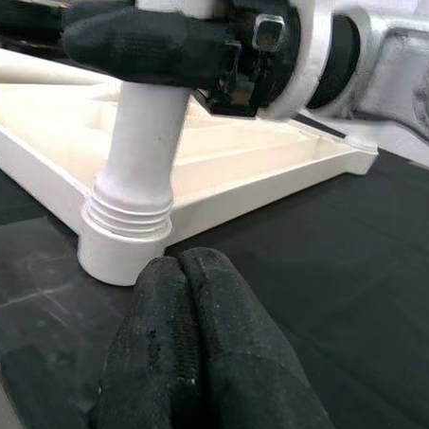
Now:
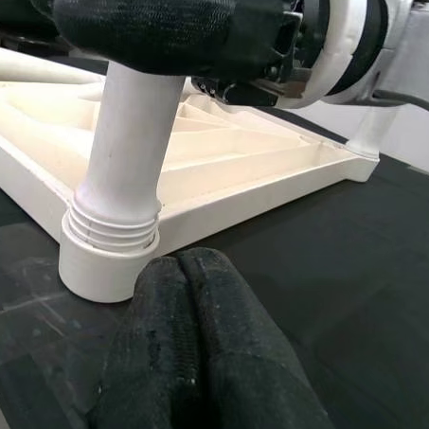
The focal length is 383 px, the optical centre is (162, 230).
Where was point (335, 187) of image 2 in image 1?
[335, 180]
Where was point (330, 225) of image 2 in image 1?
[329, 216]
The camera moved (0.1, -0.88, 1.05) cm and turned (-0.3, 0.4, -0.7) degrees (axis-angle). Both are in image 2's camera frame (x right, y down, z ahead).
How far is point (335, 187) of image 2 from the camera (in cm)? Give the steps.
In image 1: (335, 180)
Lens distortion: small
With the camera's turn undone = (335, 180) rotated by (0.3, -0.4, 0.7) degrees = (333, 180)
Shift in y = 180 - 187 = -7 px, too small to triangulate
Estimated depth ~ 45.2 cm
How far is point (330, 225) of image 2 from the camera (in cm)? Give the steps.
In image 1: (329, 216)
Lens distortion: small
With the camera's turn undone = (329, 216) rotated by (0.3, -0.4, 0.7) degrees = (326, 216)
Shift in y = 216 - 225 = -9 px, too small to triangulate
Estimated depth ~ 34.4 cm
